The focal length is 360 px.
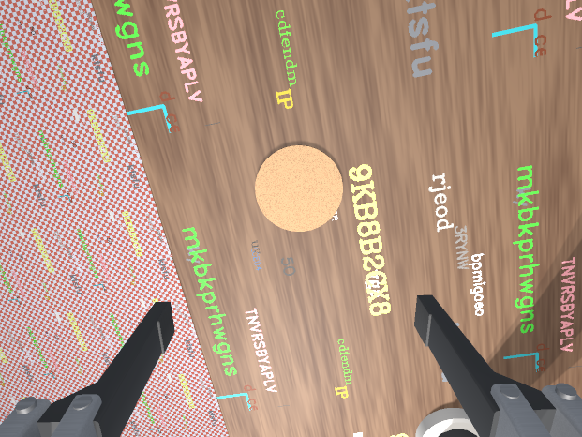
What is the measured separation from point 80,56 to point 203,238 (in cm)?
89.2

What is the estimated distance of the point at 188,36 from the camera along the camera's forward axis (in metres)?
0.351

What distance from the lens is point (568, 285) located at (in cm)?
41.1

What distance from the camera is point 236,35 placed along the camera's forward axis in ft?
1.144

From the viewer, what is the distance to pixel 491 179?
37.9 centimetres

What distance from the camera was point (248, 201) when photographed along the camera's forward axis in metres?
0.396

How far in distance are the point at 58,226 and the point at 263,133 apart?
41.46 inches

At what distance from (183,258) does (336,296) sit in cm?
18.3

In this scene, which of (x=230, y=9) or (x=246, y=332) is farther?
(x=246, y=332)

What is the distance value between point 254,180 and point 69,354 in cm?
127.8

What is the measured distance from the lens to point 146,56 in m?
0.357

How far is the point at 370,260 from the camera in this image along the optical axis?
0.411 metres

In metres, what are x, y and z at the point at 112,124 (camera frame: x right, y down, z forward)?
(-0.512, -0.270, 1.051)

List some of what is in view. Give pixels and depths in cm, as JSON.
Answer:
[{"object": "coaster", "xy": [299, 188], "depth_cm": 38.5}]

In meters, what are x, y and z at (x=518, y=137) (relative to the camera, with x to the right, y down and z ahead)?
(0.229, -0.081, 0.366)

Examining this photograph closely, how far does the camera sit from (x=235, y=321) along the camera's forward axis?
0.440 m

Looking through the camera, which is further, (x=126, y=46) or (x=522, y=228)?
(x=522, y=228)
